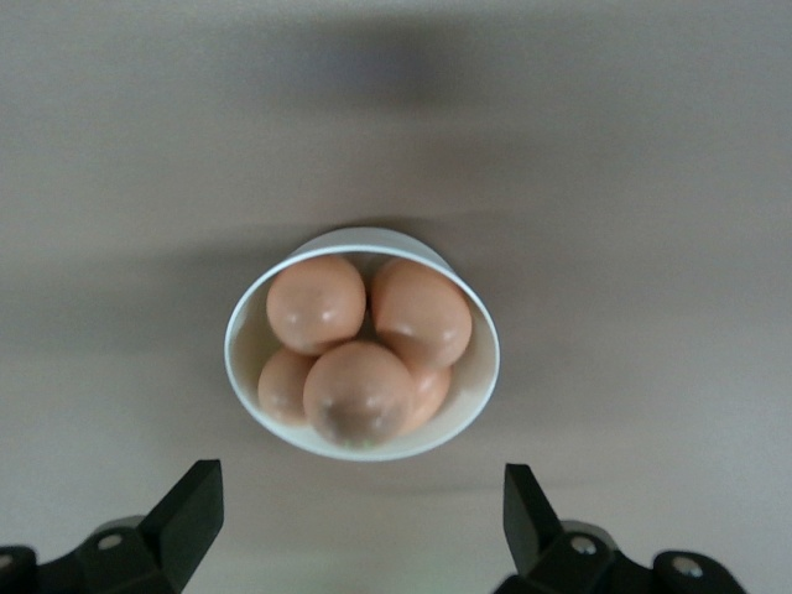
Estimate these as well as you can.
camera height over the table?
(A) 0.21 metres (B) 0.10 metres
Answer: A
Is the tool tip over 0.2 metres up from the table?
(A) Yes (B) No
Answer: B
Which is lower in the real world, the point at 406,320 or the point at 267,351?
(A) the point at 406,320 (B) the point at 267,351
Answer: B
